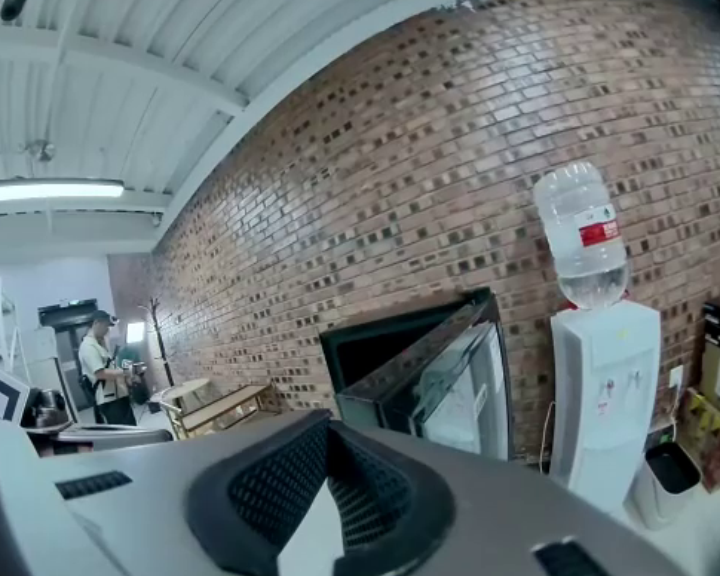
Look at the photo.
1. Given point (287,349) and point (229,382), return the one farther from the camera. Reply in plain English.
Between point (287,349) and point (229,382), the object deeper in the scene is point (229,382).
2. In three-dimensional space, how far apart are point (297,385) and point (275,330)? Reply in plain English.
Between point (297,385) and point (275,330), the distance is 1.3 ft.
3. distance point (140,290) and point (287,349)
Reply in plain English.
Measured in 3D, the distance from point (140,290) to point (287,349) is 11.8 ft.
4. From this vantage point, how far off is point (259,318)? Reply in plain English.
The estimated depth of point (259,318) from the camera is 4.8 ft.
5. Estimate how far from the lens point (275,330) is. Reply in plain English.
From the viewpoint of this photo, point (275,330) is 4.6 ft away.
